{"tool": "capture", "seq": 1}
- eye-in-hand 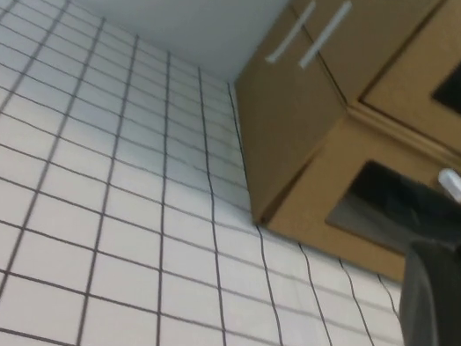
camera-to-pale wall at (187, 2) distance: 75.1 cm
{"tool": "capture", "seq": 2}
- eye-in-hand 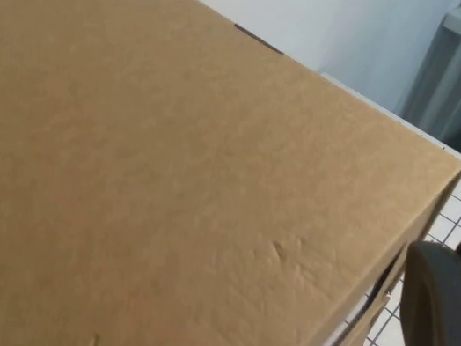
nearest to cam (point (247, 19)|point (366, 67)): point (247, 19)
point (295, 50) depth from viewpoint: 77.2 cm
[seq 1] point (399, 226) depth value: 53.8 cm
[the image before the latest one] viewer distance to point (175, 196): 46.8 cm
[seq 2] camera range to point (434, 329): 8.5 cm
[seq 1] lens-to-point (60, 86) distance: 52.1 cm
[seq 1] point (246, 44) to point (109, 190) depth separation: 35.9 cm
